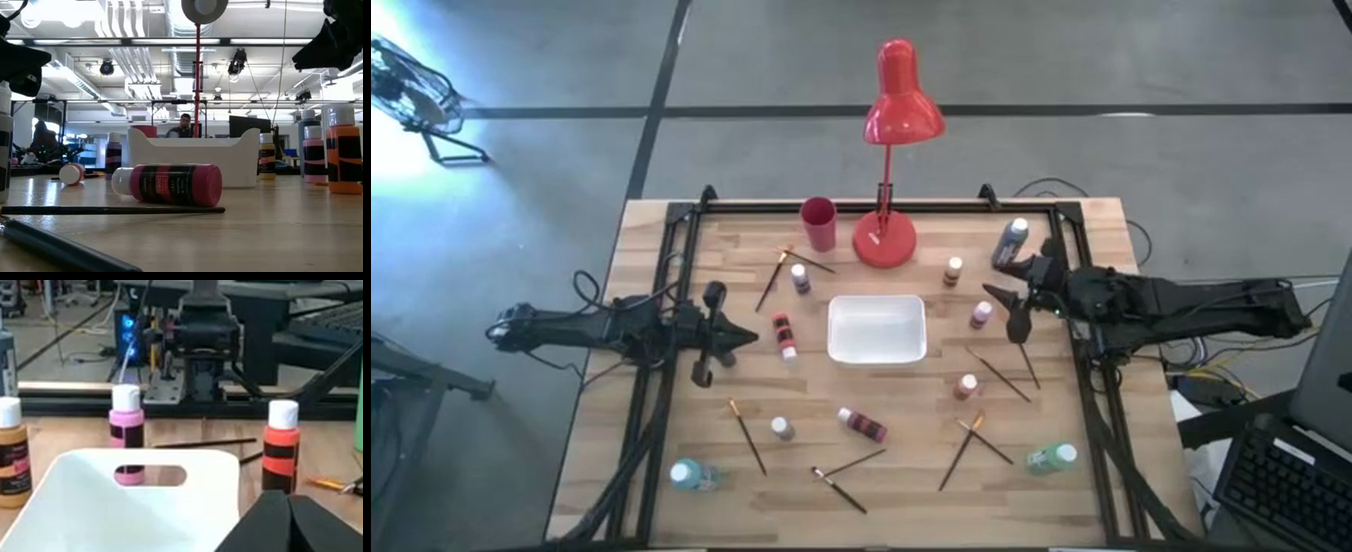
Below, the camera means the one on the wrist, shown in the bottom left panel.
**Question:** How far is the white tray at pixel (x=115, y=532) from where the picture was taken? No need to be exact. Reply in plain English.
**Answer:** In this image, the depth of the white tray at pixel (x=115, y=532) is roughly 43 cm.

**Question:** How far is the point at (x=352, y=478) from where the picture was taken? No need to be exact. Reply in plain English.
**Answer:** In this image, the depth of the point at (x=352, y=478) is roughly 56 cm.

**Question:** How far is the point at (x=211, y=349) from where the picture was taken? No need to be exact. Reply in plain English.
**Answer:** In this image, the depth of the point at (x=211, y=349) is roughly 69 cm.

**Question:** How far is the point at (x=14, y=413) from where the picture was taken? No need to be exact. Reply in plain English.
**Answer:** In this image, the depth of the point at (x=14, y=413) is roughly 49 cm.

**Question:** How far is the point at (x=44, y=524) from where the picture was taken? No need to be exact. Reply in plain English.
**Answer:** In this image, the depth of the point at (x=44, y=524) is roughly 36 cm.

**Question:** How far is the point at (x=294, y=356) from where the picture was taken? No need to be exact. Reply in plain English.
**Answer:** In this image, the depth of the point at (x=294, y=356) is roughly 77 cm.

